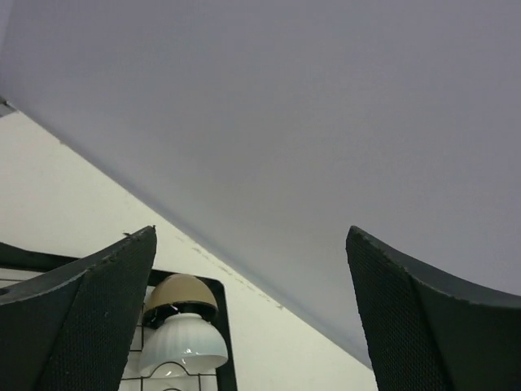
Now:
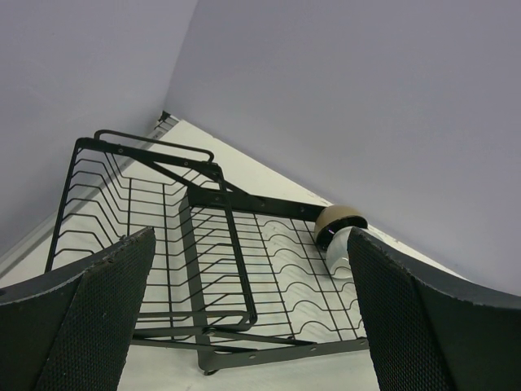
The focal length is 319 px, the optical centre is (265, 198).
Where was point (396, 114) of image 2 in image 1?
[289, 166]
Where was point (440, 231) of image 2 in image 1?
[331, 304]
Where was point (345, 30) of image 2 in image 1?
[230, 43]
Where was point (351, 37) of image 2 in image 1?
[237, 55]
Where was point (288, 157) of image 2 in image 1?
[158, 187]
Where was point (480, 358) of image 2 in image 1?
on the gripper
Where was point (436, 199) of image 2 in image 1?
[329, 271]
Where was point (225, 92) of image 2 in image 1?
[75, 88]
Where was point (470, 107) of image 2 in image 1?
[376, 178]
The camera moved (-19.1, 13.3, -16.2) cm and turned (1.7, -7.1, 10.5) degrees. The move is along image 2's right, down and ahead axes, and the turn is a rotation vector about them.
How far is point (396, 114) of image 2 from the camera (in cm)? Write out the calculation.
Same point in image 1: (289, 166)
Lens distortion: small
Without the rotation = (289, 166) rotated by (-1.7, 7.1, -10.5) degrees = (323, 168)
Parallax in x = 323 - 396 = -73 px
Pixels from centre = 323 - 265 = 58 px
Depth = (focal length * move right - pixels from centre * move ahead) / parallax = (319 * (-19.1) - 58 * (-16.2)) / (-73) = (-6092.9 - (-939.6)) / (-73) = -5153.3 / (-73) = 70.6 cm
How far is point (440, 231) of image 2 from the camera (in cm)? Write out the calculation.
Same point in image 1: (331, 304)
Lens distortion: small
Without the rotation = (331, 304) rotated by (-1.7, 7.1, -10.5) degrees = (395, 301)
Parallax in y = 301 - 231 = 70 px
Pixels from centre = 301 - 198 = 103 px
Depth = (focal length * move down - pixels from centre * move ahead) / parallax = (319 * 13.3 - 103 * (-16.2)) / 70 = (4242.7 - (-1668.6)) / 70 = 5911.3 / 70 = 84.4 cm
